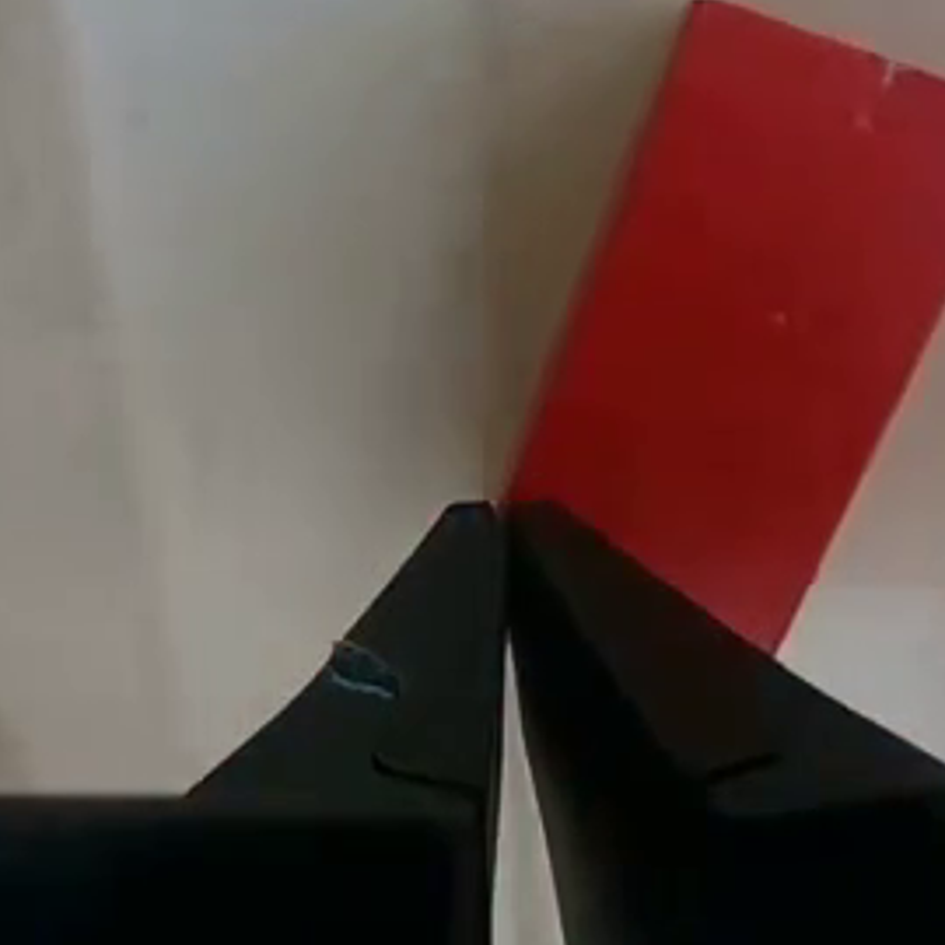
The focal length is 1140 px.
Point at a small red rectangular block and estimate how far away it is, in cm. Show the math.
Pixel: (820, 166)
Edges: (603, 241), (903, 384)
Apparent span = √((903 − 603)² + (384 − 241)²) = 332 px
True span ≈ 3.0 cm
Depth = focal length × true span ÷ apparent span = 1140 × 3.0 ÷ 332 = 10.3 cm
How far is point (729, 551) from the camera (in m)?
0.11
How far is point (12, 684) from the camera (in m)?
0.14
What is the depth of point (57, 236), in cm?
12.1
